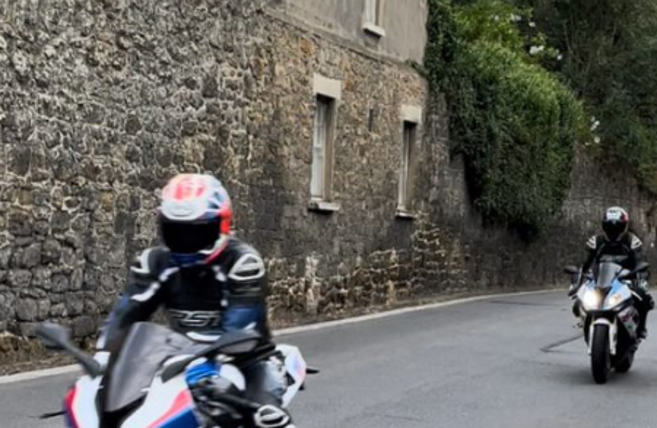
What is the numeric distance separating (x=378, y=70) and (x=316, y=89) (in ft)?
9.06

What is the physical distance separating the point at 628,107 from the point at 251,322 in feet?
108

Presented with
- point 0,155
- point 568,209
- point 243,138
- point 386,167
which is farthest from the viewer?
point 568,209

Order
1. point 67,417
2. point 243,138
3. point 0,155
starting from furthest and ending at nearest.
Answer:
point 243,138
point 0,155
point 67,417

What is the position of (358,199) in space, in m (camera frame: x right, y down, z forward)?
(0.51, -0.25, 22.22)

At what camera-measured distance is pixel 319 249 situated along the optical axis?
2070cm

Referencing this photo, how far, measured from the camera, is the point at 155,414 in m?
4.65

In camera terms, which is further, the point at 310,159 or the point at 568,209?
the point at 568,209

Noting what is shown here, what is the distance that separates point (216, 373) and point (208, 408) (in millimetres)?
155

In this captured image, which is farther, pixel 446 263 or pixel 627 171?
pixel 627 171

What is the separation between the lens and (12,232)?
13319mm

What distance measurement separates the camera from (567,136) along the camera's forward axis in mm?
31538

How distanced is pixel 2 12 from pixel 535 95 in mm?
18014

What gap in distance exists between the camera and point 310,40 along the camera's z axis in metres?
20.3

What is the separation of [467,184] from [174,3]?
12321 mm

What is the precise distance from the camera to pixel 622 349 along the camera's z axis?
45.3 feet

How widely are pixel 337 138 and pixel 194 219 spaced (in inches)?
640

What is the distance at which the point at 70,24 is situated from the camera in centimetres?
1415

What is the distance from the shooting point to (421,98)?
25021 mm

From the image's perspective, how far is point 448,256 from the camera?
26366 millimetres

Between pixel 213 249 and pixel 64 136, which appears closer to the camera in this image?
pixel 213 249

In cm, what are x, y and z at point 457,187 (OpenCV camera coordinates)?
(265, -54, 2687)

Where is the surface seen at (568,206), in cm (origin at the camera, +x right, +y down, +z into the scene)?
(616, -19, 3349)
